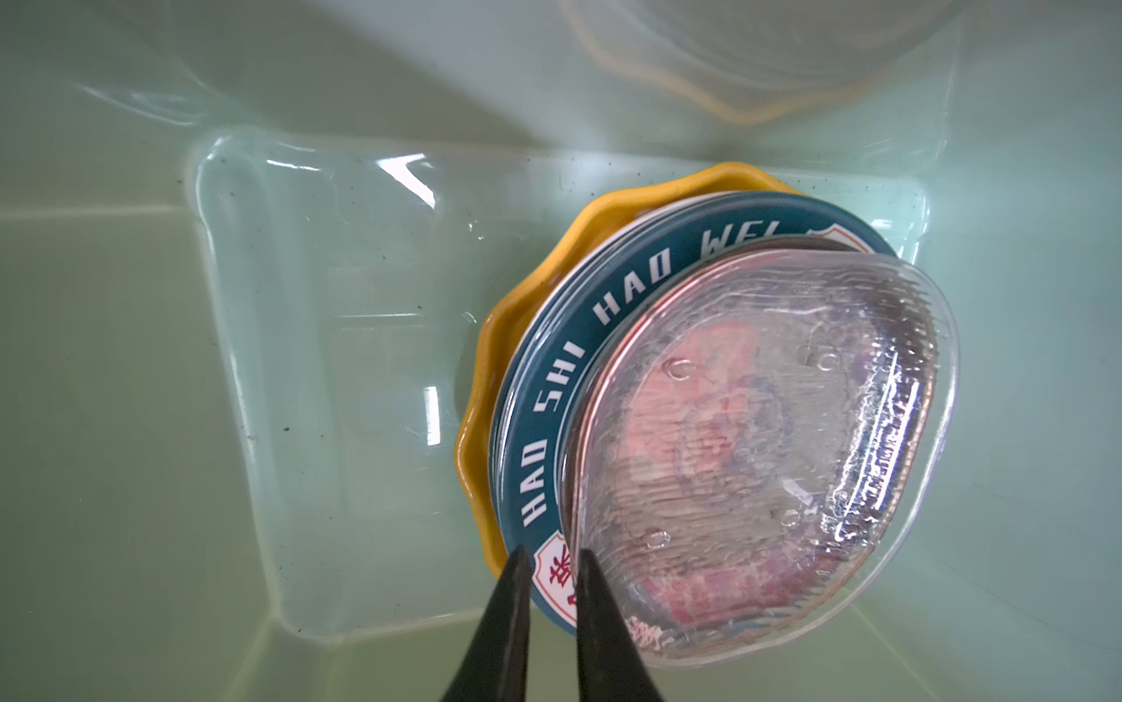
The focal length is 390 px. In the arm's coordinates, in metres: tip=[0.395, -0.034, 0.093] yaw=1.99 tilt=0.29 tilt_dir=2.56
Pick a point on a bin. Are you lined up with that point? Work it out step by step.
Bin: pixel (182, 426)
Where the gripper would land: (518, 464)
Error right in the image ≈ -0.103 m
Error up in the image ≈ 0.016 m
Image right, in the arm's axes = (cos(yaw), sin(yaw)) = (cos(1.99), sin(1.99)) = (-0.407, 0.913)
Image up, in the arm's axes = (-sin(yaw), cos(yaw)) = (-0.913, -0.407)
Move = error right × image right + error up × image up = -0.103 × (-0.407, 0.913) + 0.016 × (-0.913, -0.407) = (0.027, -0.101) m
Target = tip + move = (0.395, -0.034) + (0.027, -0.101) = (0.422, -0.135) m
Distance to move = √(0.027² + (-0.101)²) = 0.105 m
Lined up (within 0.02 m)? 0.105 ≥ 0.02, so no
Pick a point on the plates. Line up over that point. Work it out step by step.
Plates: pixel (550, 389)
Where the gripper would land: (518, 464)
Error right in the image ≈ 0.011 m
Error up in the image ≈ 0.025 m
Image right, in the arm's axes = (cos(yaw), sin(yaw)) = (cos(1.99), sin(1.99)) = (-0.407, 0.913)
Image up, in the arm's axes = (-sin(yaw), cos(yaw)) = (-0.913, -0.407)
Move = error right × image right + error up × image up = 0.011 × (-0.407, 0.913) + 0.025 × (-0.913, -0.407) = (-0.027, 0.000) m
Target = tip + move = (0.395, -0.034) + (-0.027, 0.000) = (0.368, -0.034) m
Distance to move = √((-0.027)² + 0.000²) = 0.027 m
Lined up to begin with (within 0.02 m)? 0.027 ≥ 0.02, so no
